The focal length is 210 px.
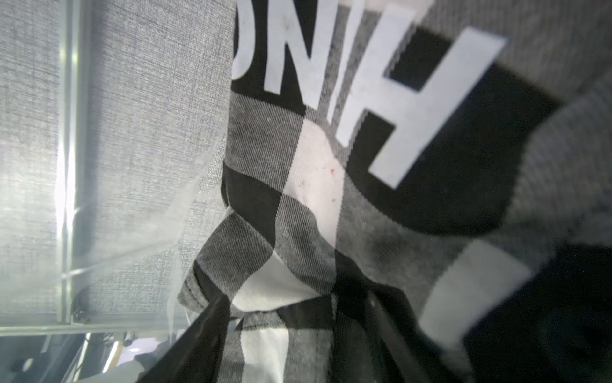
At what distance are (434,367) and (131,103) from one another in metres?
0.62

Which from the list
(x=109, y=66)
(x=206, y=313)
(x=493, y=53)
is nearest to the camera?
(x=493, y=53)

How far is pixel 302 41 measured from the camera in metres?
0.09

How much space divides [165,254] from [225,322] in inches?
25.63

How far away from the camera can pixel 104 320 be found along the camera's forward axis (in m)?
0.62

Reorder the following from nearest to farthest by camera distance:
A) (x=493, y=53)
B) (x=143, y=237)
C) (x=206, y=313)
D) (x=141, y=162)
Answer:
(x=493, y=53) → (x=206, y=313) → (x=141, y=162) → (x=143, y=237)

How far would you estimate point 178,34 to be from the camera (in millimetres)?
455

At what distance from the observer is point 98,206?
0.53 m

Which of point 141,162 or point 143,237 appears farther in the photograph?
point 143,237

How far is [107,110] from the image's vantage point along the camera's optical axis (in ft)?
1.52

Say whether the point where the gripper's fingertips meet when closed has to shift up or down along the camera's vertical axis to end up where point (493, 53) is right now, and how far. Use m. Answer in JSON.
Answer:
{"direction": "up", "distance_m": 0.080}

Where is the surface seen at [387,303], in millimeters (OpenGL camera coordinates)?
(36, -44, -85)

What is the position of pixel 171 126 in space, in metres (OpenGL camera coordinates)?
(-0.302, 0.133, -0.510)

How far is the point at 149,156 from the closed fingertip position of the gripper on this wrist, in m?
0.57

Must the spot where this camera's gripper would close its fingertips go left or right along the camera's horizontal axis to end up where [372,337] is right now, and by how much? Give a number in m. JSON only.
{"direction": "right", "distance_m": 0.030}

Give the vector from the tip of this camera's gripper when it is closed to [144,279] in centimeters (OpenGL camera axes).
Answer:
(-45.1, -20.4, -53.0)

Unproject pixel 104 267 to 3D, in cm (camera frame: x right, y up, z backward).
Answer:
(-52.5, -20.5, -58.0)

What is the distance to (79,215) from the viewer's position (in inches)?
20.48

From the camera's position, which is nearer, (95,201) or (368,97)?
(368,97)

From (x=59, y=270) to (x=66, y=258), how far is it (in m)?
0.04

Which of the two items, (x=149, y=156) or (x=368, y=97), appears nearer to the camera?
(x=368, y=97)

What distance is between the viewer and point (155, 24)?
17.24 inches

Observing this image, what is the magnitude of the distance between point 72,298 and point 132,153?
0.43 meters

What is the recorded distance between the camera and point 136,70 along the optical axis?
0.45 m

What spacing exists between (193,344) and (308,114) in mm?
90

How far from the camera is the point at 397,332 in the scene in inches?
2.84

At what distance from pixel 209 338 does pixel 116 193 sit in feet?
2.02
